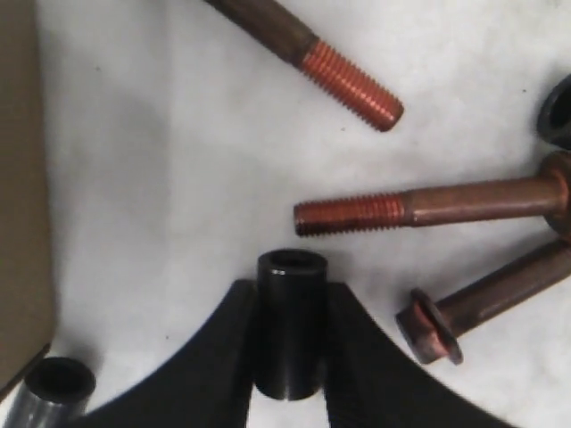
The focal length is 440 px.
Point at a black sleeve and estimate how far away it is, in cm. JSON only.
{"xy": [292, 343], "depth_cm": 10.4}
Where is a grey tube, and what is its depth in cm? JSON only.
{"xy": [55, 392], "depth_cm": 11.5}
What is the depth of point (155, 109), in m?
0.11
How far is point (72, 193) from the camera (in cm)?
11.6
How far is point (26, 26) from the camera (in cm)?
10.2
